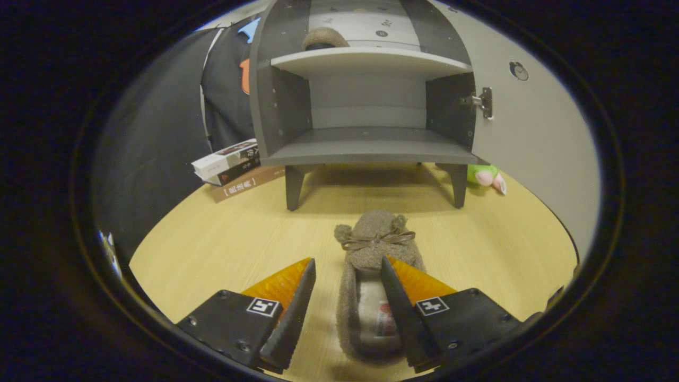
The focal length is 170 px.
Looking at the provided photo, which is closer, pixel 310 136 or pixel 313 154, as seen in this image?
pixel 313 154

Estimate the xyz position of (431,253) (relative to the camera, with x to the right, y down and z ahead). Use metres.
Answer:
(0.129, 0.104, 0.214)

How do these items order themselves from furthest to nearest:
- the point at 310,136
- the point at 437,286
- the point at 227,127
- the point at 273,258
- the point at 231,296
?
1. the point at 227,127
2. the point at 310,136
3. the point at 273,258
4. the point at 437,286
5. the point at 231,296

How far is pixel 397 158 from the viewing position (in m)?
0.240

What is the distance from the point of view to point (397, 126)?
0.468 meters

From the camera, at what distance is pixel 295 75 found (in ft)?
0.993

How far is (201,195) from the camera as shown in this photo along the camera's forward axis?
1.376 ft

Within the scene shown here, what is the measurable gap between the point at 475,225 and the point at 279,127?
43.0 centimetres

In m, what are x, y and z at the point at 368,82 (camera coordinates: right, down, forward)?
(0.071, -0.366, 0.390)

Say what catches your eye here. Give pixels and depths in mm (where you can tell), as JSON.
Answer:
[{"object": "counter", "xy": [223, 244], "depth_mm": 244}, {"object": "green plush toy", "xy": [487, 175]}, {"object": "slipper", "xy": [366, 254], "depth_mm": 155}, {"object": "cabinet leg", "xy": [460, 185], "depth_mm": 285}, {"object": "open shoe cabinet", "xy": [366, 143], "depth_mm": 291}]

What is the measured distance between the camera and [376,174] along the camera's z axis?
0.456 m

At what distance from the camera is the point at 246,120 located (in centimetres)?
64.5

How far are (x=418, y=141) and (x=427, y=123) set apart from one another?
0.707 ft

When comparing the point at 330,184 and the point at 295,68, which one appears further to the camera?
the point at 330,184

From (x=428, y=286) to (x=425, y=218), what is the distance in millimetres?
221

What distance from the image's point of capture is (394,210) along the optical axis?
1.031 ft

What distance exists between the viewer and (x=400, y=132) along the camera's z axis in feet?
1.233

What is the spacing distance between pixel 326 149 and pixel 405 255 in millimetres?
207
